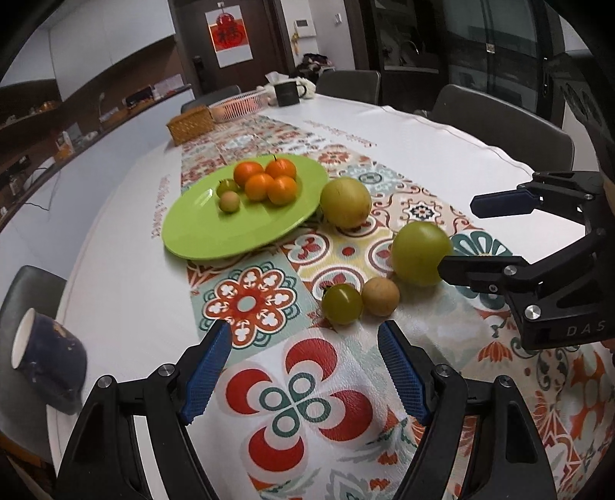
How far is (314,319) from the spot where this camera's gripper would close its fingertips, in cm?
4.2

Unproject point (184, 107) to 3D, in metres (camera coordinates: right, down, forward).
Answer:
(-0.665, -0.850, 0.982)

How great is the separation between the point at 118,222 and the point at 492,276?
0.559 metres

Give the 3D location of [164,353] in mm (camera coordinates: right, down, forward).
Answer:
(-122, 80, 168)

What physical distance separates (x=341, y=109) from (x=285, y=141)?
29.1 centimetres

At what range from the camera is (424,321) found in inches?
6.02

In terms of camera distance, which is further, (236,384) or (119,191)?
(119,191)

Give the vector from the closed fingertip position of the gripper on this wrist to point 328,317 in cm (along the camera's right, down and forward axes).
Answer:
(1.6, 0.3, 2.5)

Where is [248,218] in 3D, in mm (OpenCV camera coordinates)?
(-64, -49, 263)

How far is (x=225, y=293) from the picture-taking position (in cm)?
20.3

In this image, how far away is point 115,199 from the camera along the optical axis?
1.608 feet

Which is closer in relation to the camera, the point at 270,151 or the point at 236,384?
the point at 236,384

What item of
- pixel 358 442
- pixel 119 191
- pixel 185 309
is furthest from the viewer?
pixel 119 191

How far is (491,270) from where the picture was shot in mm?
90

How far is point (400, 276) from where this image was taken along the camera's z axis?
0.163 m

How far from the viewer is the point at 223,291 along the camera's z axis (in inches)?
8.06

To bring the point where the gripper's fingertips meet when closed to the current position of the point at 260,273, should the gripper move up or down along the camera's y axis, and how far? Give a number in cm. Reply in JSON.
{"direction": "up", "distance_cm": 2.4}

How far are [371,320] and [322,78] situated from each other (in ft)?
3.429

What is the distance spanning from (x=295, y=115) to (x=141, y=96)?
1.687 metres

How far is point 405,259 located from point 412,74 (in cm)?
243.6

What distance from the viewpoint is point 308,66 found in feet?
5.108

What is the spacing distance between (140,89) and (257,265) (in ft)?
7.048

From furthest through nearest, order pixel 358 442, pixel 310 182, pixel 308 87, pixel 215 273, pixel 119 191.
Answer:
1. pixel 308 87
2. pixel 119 191
3. pixel 310 182
4. pixel 215 273
5. pixel 358 442

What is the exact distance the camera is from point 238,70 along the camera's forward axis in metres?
1.636

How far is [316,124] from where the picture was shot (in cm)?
50.1

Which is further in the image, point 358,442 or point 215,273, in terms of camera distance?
point 215,273

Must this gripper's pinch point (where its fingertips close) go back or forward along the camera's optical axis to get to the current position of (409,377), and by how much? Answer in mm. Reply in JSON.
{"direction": "back", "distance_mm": 56}
